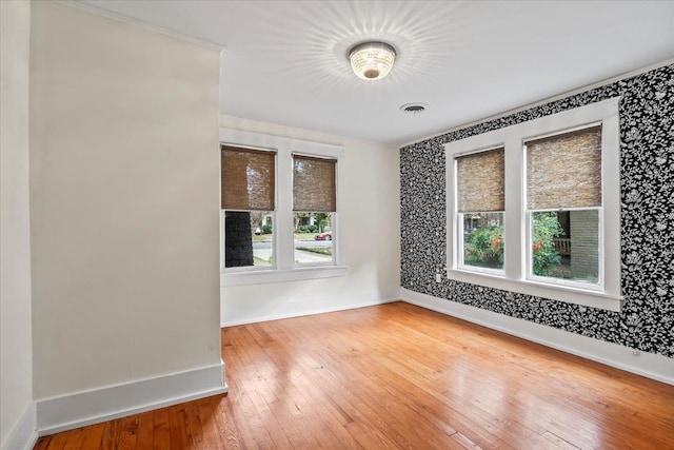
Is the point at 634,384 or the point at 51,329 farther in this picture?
the point at 634,384

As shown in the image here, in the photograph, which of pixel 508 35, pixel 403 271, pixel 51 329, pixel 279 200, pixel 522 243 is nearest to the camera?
pixel 51 329

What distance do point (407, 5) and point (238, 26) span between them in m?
1.13

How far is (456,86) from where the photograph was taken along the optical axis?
3178 mm

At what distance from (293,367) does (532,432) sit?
185 centimetres

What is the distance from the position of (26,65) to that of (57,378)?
1.88 meters

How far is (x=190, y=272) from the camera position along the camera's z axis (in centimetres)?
237

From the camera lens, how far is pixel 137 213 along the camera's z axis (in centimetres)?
221

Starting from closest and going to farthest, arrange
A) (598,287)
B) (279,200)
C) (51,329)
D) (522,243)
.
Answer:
(51,329) → (598,287) → (522,243) → (279,200)

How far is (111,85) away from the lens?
7.01ft

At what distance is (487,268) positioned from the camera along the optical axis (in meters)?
4.22

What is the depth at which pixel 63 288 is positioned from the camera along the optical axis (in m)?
2.00

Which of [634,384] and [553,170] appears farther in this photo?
[553,170]

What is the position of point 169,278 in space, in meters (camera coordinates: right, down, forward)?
(-1.19, 0.38, 2.29)

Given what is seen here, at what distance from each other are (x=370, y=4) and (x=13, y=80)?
2.05 metres

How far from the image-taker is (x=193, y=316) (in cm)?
237

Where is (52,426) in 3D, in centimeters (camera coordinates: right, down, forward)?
(-172, 122, 196)

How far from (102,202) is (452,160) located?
406cm

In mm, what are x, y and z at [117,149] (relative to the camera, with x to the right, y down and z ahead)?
(-1461, -504, 2152)

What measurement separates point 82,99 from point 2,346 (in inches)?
57.8

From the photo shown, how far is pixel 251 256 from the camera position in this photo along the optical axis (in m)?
4.37

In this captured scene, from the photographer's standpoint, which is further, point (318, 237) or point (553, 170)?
point (318, 237)

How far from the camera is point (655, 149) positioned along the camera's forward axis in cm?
272
